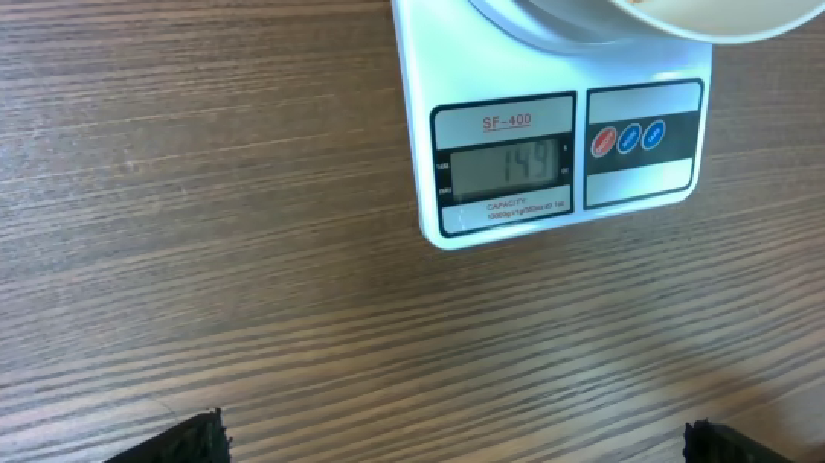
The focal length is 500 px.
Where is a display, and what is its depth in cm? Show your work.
Location: (514, 166)
Edge pixels: (502, 147), (508, 187)
Size in pixels = sqrt((508 - 502)**2 + (187 - 147)**2) = 40 px
Physical size ~ 1.8 cm
Depth = focal length * physical size / size in pixels = 500 * 1.8 / 40 = 22.5 cm
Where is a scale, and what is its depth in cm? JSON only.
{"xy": [557, 108], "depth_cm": 21.3}
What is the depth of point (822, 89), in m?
0.298
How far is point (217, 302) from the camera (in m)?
0.201
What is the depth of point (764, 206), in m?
0.304
